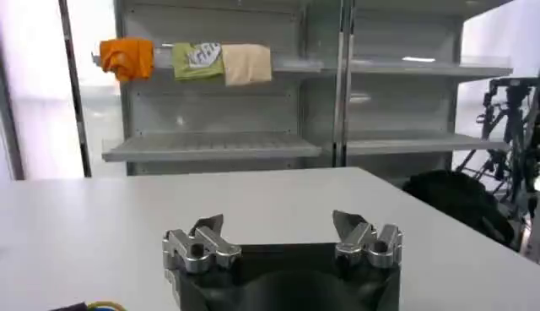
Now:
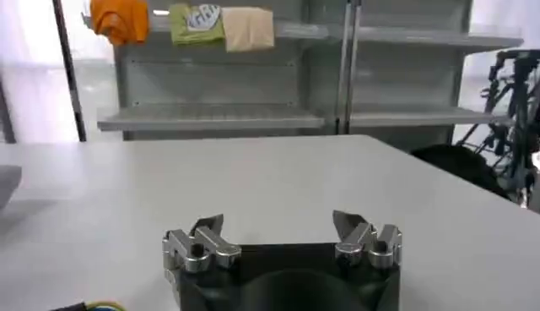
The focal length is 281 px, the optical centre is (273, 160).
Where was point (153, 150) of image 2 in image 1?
[151, 185]
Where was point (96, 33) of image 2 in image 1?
[104, 70]
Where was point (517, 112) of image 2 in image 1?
[513, 138]
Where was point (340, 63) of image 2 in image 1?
[335, 95]
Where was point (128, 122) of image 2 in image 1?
[132, 153]
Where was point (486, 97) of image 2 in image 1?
[482, 123]
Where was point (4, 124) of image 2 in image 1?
[13, 154]
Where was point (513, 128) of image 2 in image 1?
[510, 153]
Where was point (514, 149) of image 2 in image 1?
[513, 174]
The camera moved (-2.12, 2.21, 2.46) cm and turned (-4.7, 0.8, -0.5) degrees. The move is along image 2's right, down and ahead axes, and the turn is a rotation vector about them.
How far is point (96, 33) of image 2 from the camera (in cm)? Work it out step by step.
Same point in image 1: (104, 70)
Lens distortion: small
Corrected for the turn = (104, 70) rotated by (4.7, -0.8, 0.5) degrees = (94, 41)
Parallax in y = 41 - 33 = 8 px, too small to triangulate
Estimated depth ≈ 97.2 cm
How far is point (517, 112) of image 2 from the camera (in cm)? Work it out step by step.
Same point in image 1: (513, 138)
Lens distortion: small
Corrected for the turn = (513, 138) rotated by (4.7, -0.8, 0.5) degrees = (509, 117)
Parallax in x = 509 - 517 = -8 px, too small to triangulate
Estimated depth ≈ 158.8 cm
